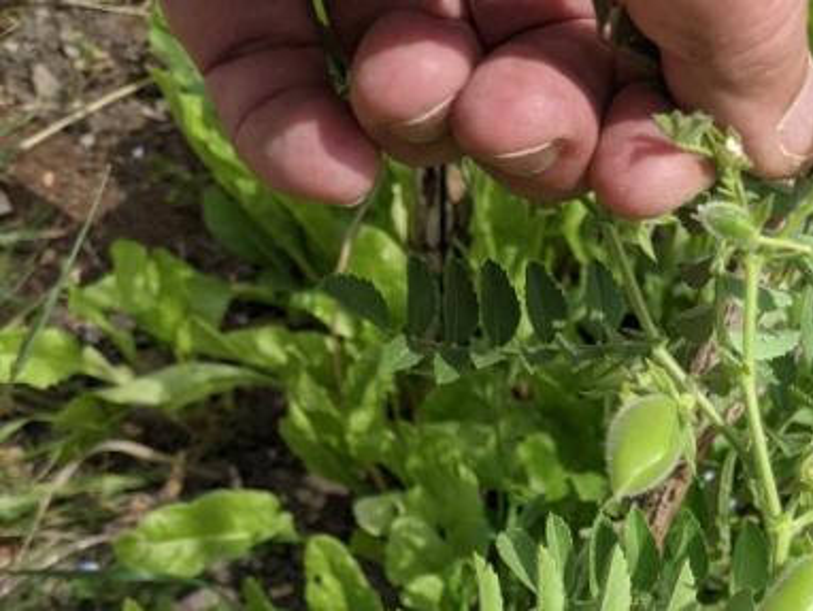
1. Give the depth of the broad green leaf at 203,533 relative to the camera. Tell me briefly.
0.48 m or so.
